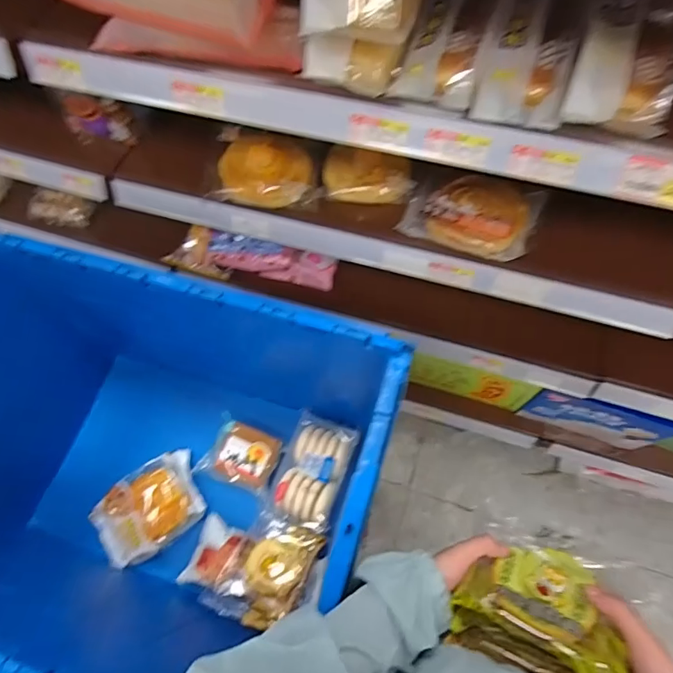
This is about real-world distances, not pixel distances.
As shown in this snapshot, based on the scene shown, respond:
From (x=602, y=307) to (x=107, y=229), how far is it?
1093mm

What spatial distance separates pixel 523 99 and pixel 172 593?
828 millimetres

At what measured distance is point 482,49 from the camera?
436 mm

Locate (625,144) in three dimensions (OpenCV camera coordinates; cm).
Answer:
(27.4, -18.1, 42.8)

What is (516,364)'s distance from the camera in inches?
35.42

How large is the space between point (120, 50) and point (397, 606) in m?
0.65

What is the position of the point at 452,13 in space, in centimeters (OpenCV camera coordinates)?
(12.0, -33.2, 47.0)

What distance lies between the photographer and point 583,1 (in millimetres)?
451

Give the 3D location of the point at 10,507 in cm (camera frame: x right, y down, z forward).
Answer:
(-55.7, 29.3, 77.5)

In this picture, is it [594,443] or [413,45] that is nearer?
[413,45]

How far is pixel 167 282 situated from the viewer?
0.54 m

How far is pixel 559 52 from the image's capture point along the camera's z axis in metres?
0.43

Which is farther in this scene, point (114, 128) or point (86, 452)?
point (86, 452)

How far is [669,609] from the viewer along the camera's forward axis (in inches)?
42.47

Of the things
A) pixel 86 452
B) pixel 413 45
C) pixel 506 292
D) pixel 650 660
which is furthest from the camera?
pixel 86 452

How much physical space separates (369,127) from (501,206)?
261 millimetres

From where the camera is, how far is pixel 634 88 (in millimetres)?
413

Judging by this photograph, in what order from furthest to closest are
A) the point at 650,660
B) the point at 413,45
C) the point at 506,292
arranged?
1. the point at 506,292
2. the point at 413,45
3. the point at 650,660

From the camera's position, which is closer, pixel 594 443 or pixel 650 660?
pixel 650 660

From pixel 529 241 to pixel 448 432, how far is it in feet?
2.69

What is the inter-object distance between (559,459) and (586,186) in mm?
1034

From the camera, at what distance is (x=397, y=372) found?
1.627ft

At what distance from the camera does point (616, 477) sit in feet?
4.10
